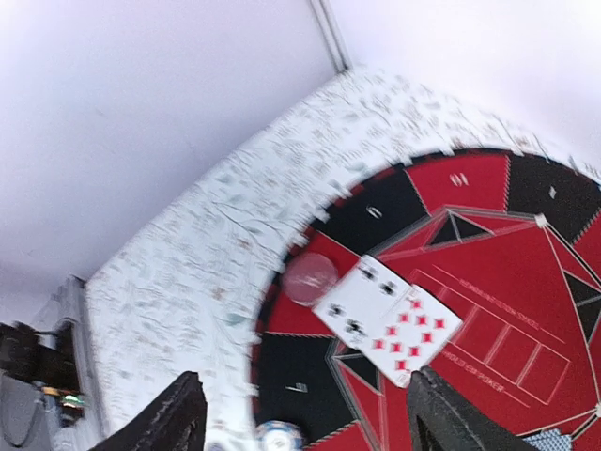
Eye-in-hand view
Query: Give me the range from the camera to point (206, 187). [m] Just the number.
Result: 0.548
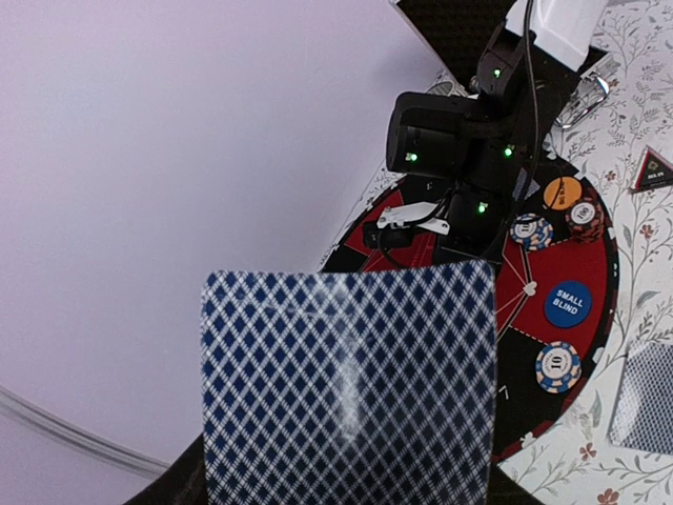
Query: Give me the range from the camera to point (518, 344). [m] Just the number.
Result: 0.309
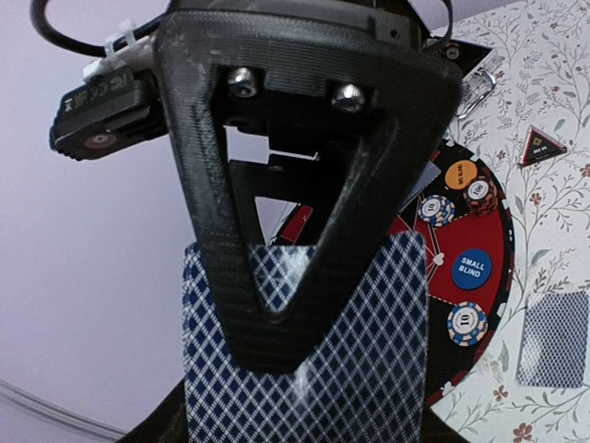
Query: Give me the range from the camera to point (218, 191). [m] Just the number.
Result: 0.060
